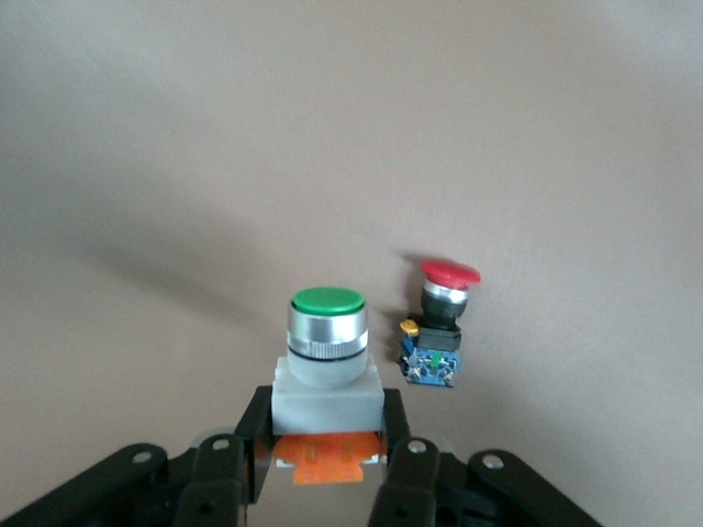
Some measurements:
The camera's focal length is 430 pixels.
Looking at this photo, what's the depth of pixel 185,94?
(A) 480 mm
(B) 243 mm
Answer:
B
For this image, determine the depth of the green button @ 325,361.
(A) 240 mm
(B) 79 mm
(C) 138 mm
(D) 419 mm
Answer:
C
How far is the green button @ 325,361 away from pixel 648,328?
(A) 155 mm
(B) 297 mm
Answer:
B
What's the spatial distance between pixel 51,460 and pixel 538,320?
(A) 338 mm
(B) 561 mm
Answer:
A
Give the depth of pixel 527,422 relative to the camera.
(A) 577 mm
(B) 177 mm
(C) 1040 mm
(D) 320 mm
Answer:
D
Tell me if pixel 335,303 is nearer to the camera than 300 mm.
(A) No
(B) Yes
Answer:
B
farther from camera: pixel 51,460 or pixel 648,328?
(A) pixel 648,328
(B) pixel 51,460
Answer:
A
